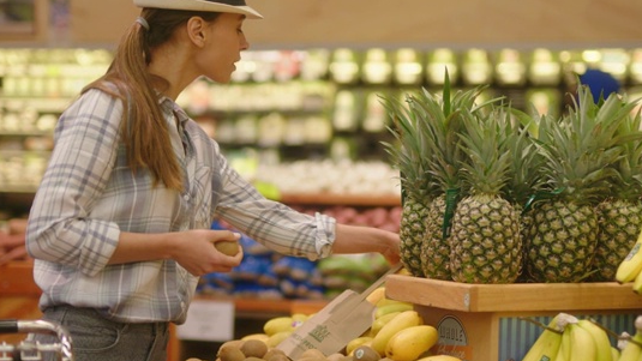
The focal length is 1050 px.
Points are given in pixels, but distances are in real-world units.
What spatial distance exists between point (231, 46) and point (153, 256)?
0.68 metres

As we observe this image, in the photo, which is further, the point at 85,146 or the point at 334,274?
the point at 334,274

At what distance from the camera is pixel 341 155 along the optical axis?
822cm

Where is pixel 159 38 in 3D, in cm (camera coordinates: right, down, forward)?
(-45, -39, 289)

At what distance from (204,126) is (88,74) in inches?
47.4

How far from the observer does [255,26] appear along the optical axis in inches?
274

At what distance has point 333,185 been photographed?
7.42 meters

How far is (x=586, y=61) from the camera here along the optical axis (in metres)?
7.78

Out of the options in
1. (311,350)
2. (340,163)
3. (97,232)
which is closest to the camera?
(97,232)

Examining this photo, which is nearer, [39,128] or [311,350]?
[311,350]

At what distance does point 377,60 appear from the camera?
827 cm

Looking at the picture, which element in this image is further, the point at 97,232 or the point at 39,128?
the point at 39,128

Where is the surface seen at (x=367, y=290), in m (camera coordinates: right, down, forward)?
(0.15, 0.36, 3.45)

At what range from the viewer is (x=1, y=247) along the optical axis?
6810 millimetres

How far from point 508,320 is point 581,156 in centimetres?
49

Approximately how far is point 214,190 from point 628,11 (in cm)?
430

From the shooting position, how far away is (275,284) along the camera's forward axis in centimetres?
669

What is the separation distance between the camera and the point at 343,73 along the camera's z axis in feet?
27.3

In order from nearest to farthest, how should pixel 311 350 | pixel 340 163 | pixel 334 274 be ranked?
pixel 311 350 < pixel 334 274 < pixel 340 163

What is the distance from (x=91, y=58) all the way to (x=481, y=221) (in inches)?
262

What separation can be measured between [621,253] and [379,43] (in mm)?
4135

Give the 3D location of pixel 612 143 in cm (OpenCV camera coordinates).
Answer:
(81, -10, 293)

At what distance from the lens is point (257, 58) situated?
27.7 feet
